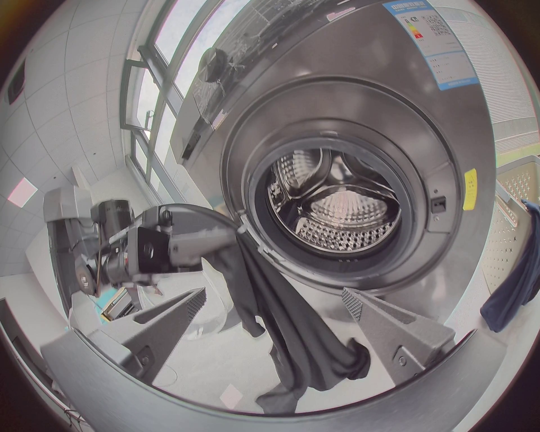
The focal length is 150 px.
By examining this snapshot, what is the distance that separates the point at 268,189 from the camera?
36.2 cm

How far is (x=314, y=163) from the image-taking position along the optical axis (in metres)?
0.482

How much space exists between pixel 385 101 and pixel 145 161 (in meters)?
3.796

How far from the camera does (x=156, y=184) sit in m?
2.867

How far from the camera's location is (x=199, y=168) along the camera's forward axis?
0.340 meters

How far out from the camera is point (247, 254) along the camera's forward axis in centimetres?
14.2

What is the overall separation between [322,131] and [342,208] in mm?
424

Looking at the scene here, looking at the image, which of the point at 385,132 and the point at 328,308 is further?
the point at 328,308

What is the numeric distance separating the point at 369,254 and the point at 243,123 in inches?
14.56

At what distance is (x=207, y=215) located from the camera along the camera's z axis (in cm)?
33.5

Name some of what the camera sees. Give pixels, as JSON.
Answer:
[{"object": "garment", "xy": [287, 326]}]

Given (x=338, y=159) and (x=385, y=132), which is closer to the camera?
(x=385, y=132)

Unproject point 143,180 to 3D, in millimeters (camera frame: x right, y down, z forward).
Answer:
(-3226, -870, 2920)

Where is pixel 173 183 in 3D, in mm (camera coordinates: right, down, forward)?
(-1742, -572, 2305)

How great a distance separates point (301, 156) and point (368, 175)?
23.8 cm

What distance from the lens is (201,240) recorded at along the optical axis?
0.134 metres

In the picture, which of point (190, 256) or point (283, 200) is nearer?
point (190, 256)

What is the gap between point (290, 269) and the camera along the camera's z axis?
421 millimetres
